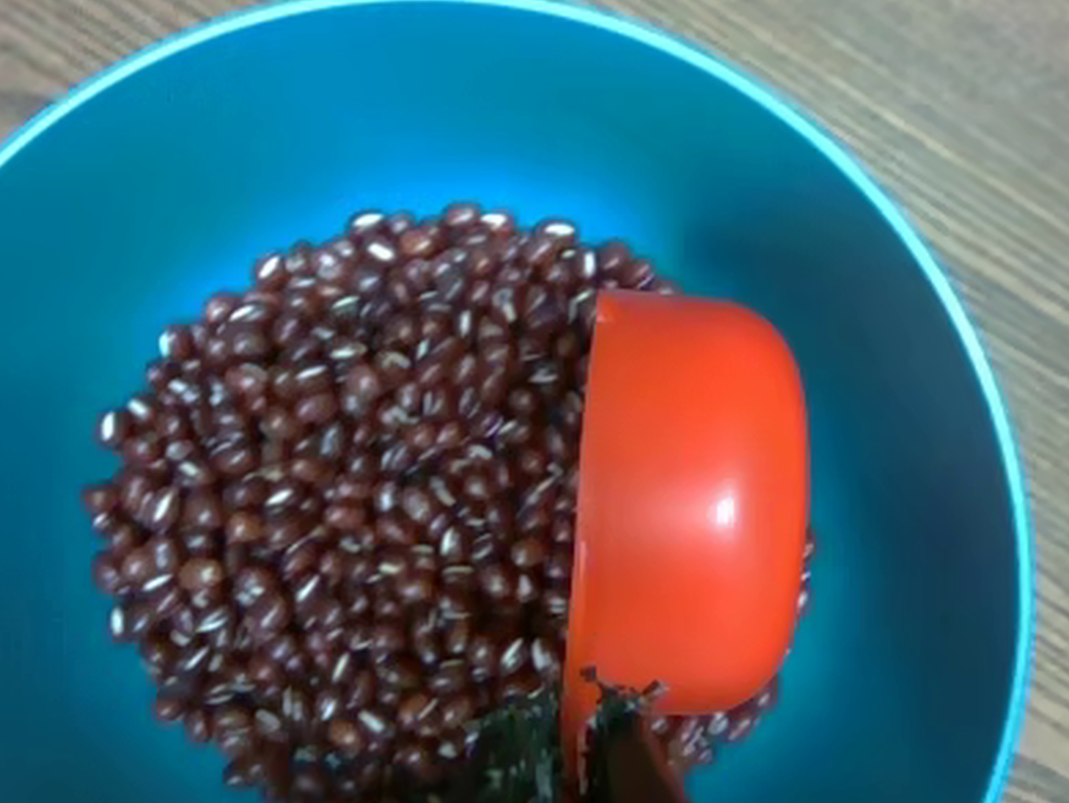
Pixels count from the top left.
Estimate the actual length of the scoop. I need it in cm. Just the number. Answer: 5.4
